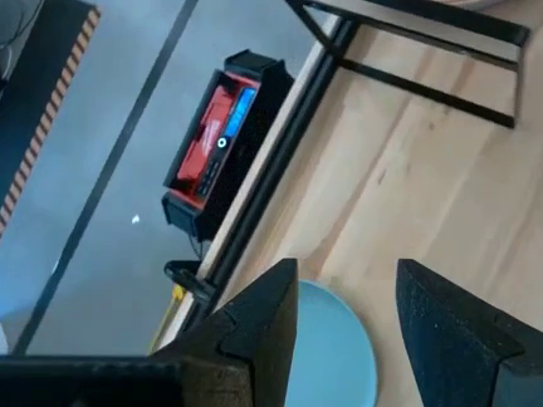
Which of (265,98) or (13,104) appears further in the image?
(13,104)

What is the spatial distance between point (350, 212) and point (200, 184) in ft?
2.49

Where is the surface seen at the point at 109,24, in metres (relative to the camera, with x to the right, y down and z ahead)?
(-0.806, -0.901, 2.141)

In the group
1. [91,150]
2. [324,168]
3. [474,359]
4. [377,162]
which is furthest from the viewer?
[91,150]

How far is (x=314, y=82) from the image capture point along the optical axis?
18.24 inches

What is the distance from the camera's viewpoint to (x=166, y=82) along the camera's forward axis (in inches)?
73.71

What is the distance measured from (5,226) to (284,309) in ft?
8.47

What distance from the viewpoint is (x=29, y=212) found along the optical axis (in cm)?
218.4

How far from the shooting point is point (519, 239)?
0.35m

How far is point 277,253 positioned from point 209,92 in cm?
72.1

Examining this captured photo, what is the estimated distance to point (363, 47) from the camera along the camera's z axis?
45.6cm

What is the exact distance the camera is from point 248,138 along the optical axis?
1.14 m

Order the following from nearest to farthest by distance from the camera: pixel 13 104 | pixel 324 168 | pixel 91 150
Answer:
1. pixel 324 168
2. pixel 91 150
3. pixel 13 104

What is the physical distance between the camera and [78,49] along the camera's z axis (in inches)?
86.82

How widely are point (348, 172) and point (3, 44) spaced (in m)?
2.81

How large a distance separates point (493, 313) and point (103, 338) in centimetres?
195.8

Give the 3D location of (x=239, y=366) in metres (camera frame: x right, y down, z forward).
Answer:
(-0.004, 0.022, 0.055)

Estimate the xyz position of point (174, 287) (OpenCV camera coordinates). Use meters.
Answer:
(-0.378, 0.330, 1.650)

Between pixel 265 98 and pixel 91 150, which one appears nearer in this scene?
pixel 265 98

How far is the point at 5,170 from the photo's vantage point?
2332 millimetres

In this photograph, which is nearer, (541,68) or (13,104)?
(541,68)

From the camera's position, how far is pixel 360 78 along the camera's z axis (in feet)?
1.48

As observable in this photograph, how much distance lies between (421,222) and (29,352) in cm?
215.9
